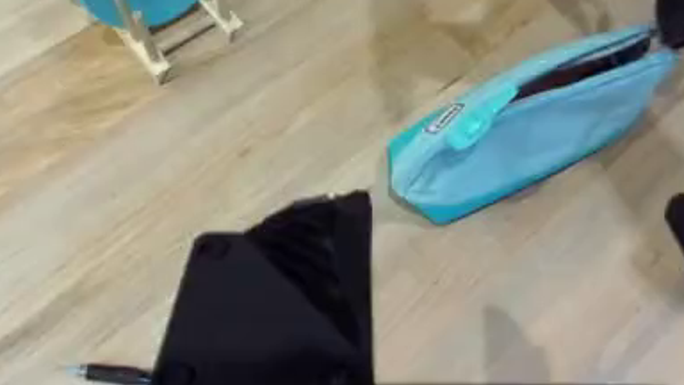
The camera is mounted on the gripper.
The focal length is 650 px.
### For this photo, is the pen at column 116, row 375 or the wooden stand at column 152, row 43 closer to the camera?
pen

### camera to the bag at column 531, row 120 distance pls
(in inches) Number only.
17.1

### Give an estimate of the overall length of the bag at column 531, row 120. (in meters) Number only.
0.218

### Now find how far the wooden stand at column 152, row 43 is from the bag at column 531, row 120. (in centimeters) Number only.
28.8

